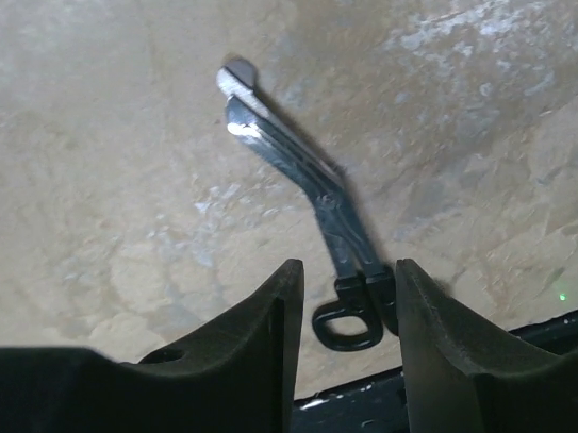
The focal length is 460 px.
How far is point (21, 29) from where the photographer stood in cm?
14.0

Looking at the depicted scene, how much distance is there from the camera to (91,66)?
0.146 meters

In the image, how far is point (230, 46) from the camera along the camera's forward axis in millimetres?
138

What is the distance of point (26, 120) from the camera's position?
159 millimetres

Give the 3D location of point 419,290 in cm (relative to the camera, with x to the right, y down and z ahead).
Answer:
(3.1, 1.8, 10.8)

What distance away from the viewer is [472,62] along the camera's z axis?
0.441 feet

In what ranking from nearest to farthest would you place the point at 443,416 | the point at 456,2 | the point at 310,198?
the point at 443,416 < the point at 456,2 < the point at 310,198

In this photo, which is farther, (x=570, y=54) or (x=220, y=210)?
(x=220, y=210)

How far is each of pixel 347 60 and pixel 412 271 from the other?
6.6 cm

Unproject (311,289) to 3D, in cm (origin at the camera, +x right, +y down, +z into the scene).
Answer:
(1.0, 3.2, 20.2)

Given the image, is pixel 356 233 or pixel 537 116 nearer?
pixel 537 116

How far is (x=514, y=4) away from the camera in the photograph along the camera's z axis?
12.3 centimetres

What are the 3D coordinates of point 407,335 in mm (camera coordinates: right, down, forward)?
(30, 30, 114)

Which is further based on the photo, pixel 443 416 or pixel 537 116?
pixel 537 116

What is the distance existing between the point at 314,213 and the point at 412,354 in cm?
8.0

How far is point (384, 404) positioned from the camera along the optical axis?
25.4 centimetres

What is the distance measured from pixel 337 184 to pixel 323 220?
1.8 centimetres

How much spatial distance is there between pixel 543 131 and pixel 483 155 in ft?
0.070

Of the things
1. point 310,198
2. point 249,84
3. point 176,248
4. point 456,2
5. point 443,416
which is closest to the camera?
point 443,416

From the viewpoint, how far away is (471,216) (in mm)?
171

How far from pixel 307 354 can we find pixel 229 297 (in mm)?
54

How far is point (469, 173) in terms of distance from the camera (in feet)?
0.521

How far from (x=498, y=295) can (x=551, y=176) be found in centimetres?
6.5
